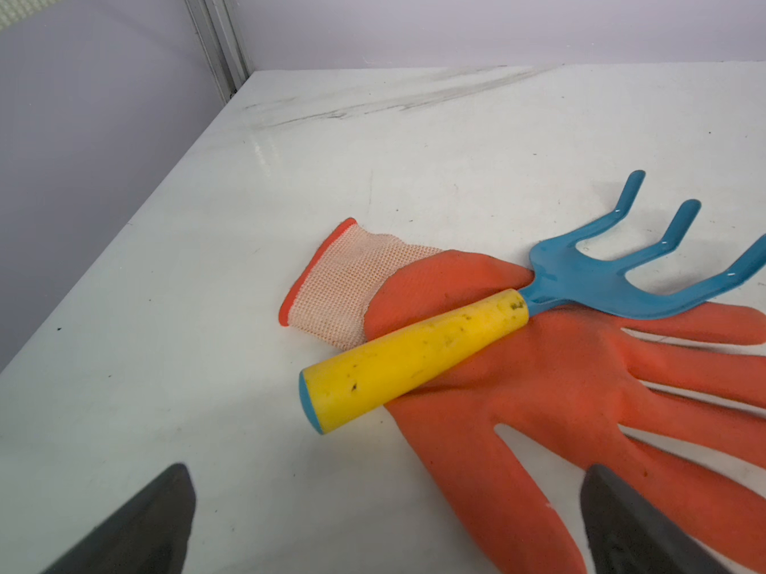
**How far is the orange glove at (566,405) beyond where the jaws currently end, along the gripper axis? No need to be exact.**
0.04m

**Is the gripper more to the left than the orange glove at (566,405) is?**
yes

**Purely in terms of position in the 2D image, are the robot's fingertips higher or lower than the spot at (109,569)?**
higher

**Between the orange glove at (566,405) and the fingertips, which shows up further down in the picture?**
the fingertips

